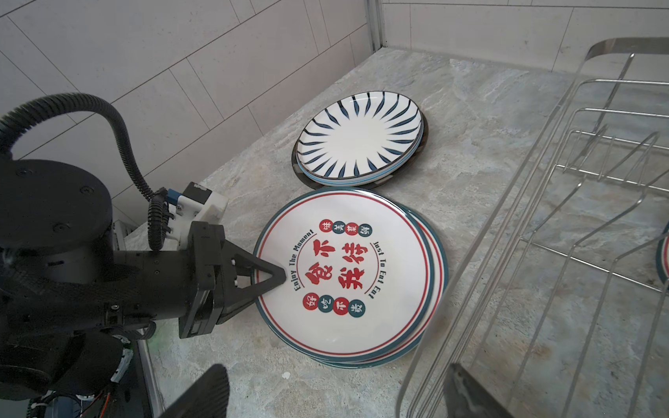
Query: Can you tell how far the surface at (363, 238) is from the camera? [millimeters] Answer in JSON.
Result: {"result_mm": 320}
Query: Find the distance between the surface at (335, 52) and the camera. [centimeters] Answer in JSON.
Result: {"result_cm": 68.3}
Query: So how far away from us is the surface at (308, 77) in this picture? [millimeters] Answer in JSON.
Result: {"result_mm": 665}
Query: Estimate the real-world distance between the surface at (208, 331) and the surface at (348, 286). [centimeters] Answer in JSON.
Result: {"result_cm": 14.8}
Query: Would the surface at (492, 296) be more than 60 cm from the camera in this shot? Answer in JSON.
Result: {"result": false}
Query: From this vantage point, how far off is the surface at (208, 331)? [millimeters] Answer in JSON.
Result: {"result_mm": 251}
